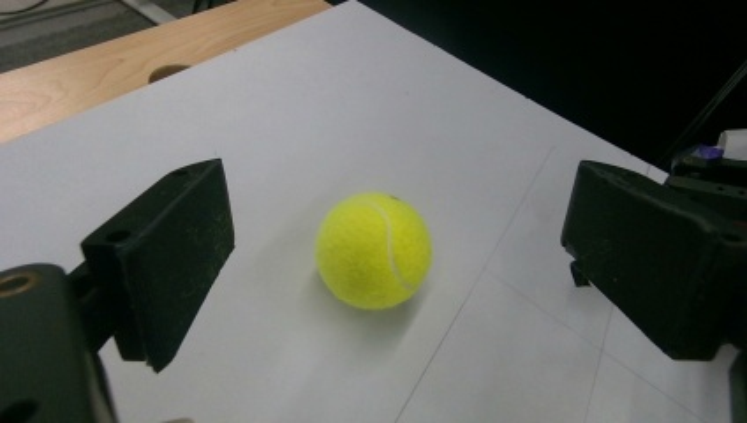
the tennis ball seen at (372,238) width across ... 62mm
